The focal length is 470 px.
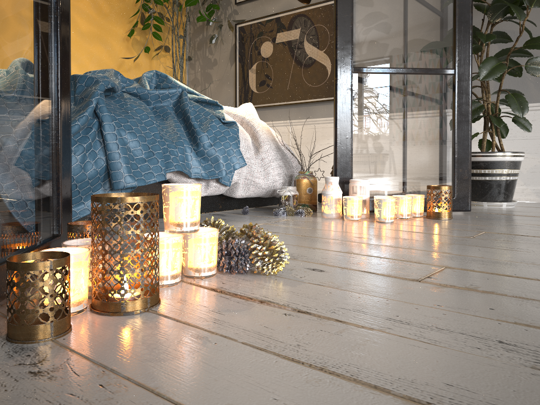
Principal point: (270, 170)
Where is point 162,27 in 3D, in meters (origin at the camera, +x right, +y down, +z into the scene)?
(-1.06, -1.41, 4.60)

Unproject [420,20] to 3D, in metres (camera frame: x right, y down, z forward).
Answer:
(0.69, -0.69, 2.14)

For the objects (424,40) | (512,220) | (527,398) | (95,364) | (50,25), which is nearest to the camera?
(527,398)

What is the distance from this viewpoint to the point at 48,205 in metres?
1.01

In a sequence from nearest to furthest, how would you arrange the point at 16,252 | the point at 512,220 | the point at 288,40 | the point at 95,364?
the point at 95,364 → the point at 16,252 → the point at 512,220 → the point at 288,40

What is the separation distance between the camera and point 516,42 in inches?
88.9

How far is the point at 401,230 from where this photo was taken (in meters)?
1.65

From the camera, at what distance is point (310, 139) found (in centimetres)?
388

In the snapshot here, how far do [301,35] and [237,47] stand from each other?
75 cm

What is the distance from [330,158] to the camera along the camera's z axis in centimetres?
377

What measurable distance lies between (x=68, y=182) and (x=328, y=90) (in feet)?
9.43

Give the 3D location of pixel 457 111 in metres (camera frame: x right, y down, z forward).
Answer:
(0.87, -0.27, 2.15)

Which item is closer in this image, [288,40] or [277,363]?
[277,363]

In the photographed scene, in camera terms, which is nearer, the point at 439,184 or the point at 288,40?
the point at 439,184

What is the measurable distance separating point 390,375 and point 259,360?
0.16 m

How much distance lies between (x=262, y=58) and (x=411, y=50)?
7.21ft

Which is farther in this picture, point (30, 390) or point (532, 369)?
point (532, 369)

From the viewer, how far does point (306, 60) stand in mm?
3874

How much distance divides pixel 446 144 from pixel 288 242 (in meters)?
1.13

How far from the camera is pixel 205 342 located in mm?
627

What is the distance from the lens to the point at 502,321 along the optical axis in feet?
2.33

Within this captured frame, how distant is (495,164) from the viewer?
243 centimetres

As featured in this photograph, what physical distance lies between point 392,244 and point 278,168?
101cm
